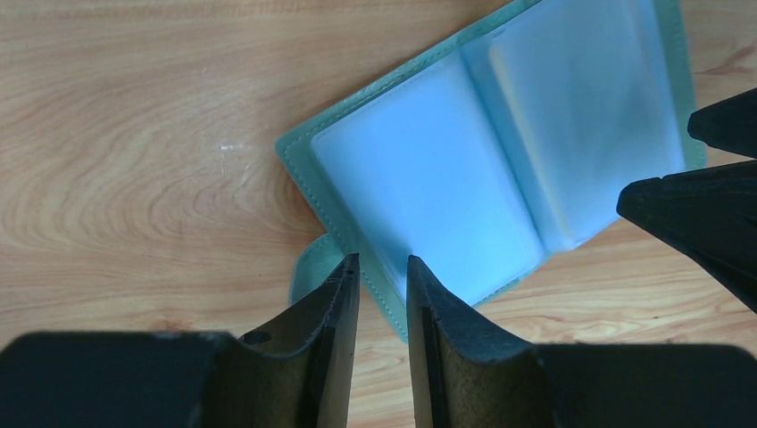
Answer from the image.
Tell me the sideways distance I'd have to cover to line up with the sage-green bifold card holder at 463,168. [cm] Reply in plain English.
Compared with the fingertips, the sage-green bifold card holder at 463,168 sits off to the side by 3.1 centimeters right.
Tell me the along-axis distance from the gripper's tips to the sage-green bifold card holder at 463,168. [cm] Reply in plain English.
Depth-wise, along the approach, the sage-green bifold card holder at 463,168 lies in front of the fingers by 2.8 centimeters.
